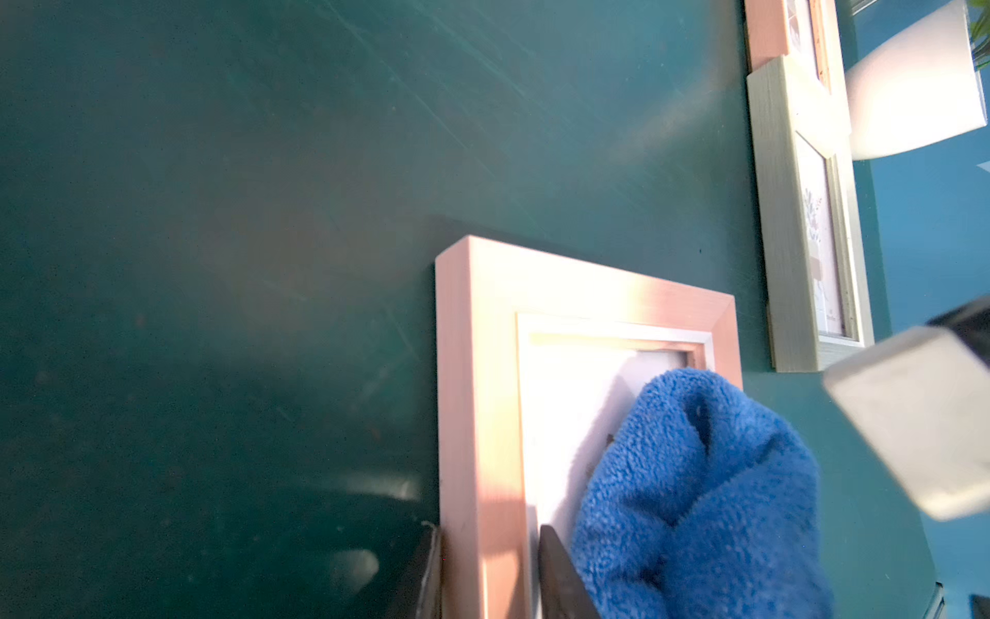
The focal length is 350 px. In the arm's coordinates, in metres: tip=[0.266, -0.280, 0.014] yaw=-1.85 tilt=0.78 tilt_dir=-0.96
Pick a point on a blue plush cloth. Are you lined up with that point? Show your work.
Blue plush cloth: at (696, 538)
Spot straight below the gripper: (491, 517)
Error right in the image ≈ 0.045 m
Error up in the image ≈ -0.004 m
Image right, in the arm's axes = (cos(yaw), sin(yaw)) = (cos(-1.85), sin(-1.85)) = (-0.276, -0.961)
Image up, in the arm's axes = (-sin(yaw), cos(yaw)) = (0.961, -0.276)
Move = error right × image right + error up × image up = 0.045 × (-0.276, -0.961) + (-0.004) × (0.961, -0.276) = (-0.016, -0.042) m
Target = tip + move = (0.266, -0.280) + (-0.016, -0.042) = (0.250, -0.322) m
Length of the move = √((-0.016)² + (-0.042)²) = 0.045 m
Lined up (within 0.02 m)? 0.045 ≥ 0.02, so no
